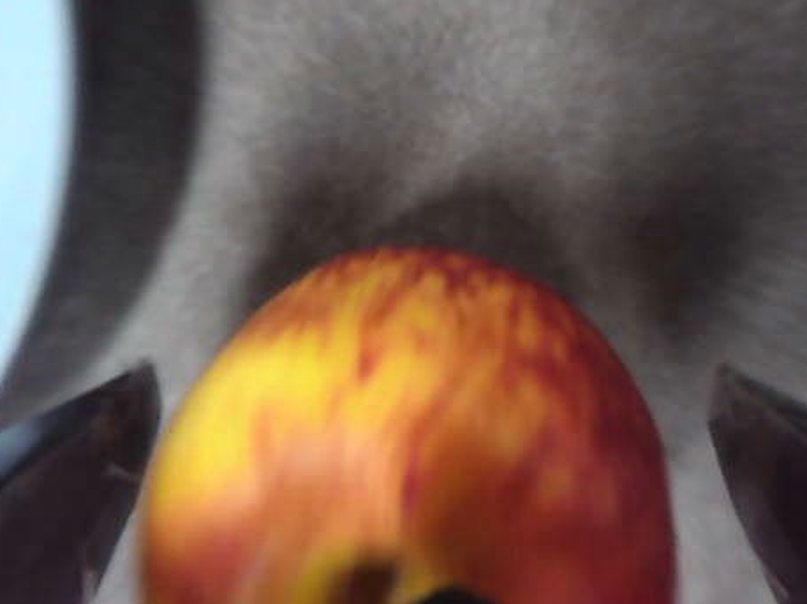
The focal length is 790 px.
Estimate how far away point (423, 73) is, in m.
0.14
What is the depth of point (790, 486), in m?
0.11
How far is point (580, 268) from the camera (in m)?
0.15
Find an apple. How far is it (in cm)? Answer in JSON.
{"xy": [418, 428], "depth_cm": 8.4}
